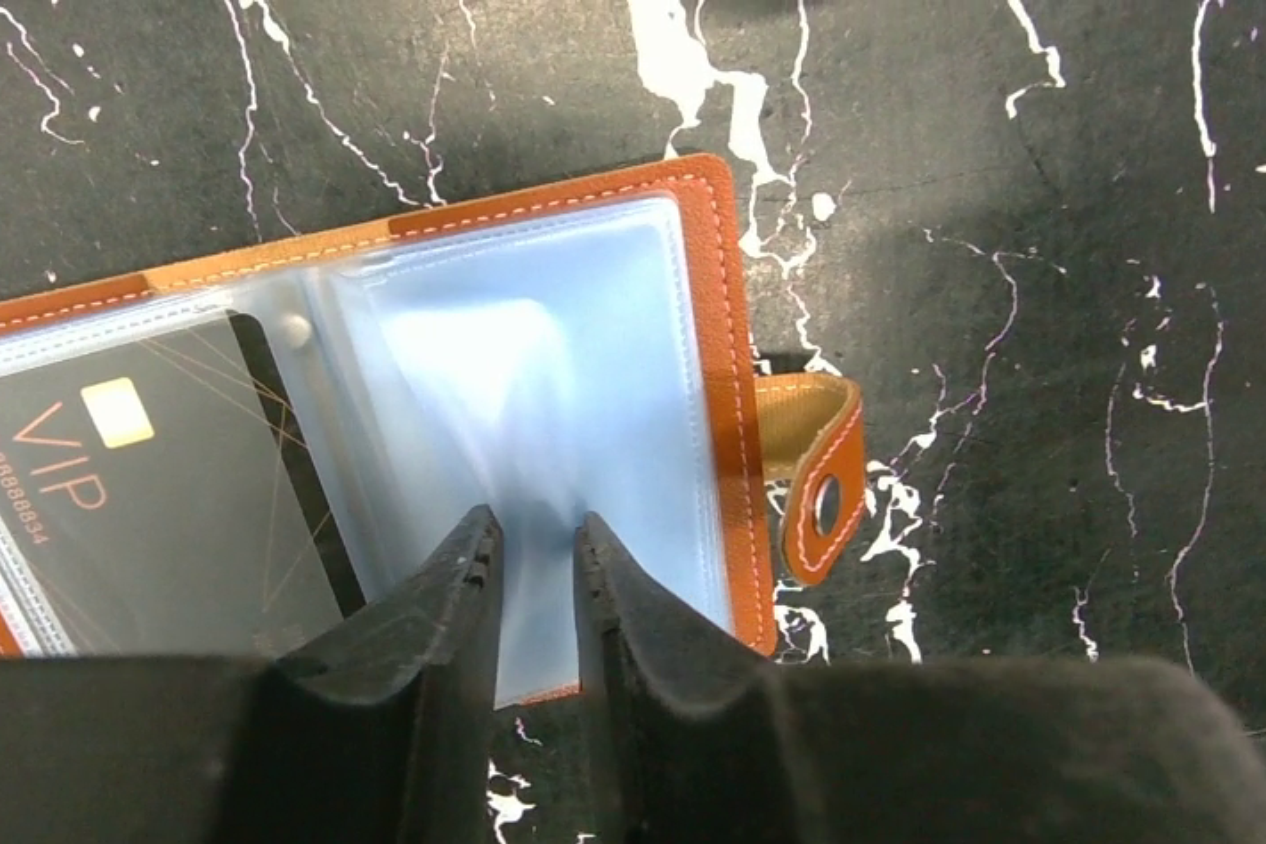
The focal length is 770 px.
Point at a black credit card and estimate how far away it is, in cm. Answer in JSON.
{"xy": [134, 444], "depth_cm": 13.7}
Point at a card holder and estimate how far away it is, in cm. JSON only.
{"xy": [186, 444], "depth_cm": 13.8}
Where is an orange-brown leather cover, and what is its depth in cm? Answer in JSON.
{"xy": [695, 177], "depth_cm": 13.1}
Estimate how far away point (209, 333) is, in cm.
13.3
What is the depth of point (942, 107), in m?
0.130
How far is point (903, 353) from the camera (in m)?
0.145
